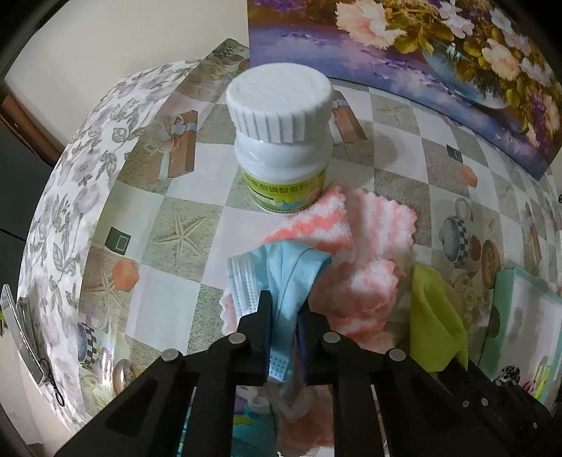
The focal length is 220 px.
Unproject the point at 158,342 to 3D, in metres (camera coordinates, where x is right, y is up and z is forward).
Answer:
(-0.101, -0.084, 0.144)

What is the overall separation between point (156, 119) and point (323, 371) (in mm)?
268

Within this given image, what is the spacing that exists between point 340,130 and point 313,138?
131 millimetres

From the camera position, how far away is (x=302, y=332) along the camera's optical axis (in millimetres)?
85

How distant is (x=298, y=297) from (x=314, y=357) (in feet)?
0.117

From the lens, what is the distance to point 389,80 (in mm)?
200

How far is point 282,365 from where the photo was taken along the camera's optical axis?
0.333ft

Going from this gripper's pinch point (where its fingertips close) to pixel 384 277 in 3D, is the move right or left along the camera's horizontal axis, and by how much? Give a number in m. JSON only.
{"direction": "right", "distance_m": 0.063}

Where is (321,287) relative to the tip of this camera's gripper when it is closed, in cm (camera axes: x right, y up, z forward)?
(2.6, 0.6, 0.1)

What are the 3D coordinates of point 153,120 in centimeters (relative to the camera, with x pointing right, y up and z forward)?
(-14.2, 13.6, 18.3)

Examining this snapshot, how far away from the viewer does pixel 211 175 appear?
0.610 ft

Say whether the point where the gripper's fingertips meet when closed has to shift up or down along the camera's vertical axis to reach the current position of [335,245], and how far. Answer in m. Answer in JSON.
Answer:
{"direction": "up", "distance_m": 0.032}

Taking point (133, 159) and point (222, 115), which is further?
point (222, 115)

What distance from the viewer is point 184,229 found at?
171 mm

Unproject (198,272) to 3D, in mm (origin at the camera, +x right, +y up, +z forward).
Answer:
(-65, -25, 161)

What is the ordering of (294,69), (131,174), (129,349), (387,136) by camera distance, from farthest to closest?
1. (387,136)
2. (131,174)
3. (129,349)
4. (294,69)

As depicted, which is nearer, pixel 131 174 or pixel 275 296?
pixel 275 296

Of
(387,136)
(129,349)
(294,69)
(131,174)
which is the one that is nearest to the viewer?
(294,69)

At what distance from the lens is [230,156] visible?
0.629 ft

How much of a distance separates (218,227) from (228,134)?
0.105 metres

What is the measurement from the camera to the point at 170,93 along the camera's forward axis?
24.0 cm

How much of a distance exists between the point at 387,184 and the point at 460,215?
0.091m

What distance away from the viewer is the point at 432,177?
6.89 inches

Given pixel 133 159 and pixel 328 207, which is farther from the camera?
pixel 133 159

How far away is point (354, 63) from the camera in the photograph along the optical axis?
0.196m

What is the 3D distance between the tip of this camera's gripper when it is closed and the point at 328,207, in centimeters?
6.8

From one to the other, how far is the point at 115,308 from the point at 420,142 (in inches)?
14.06
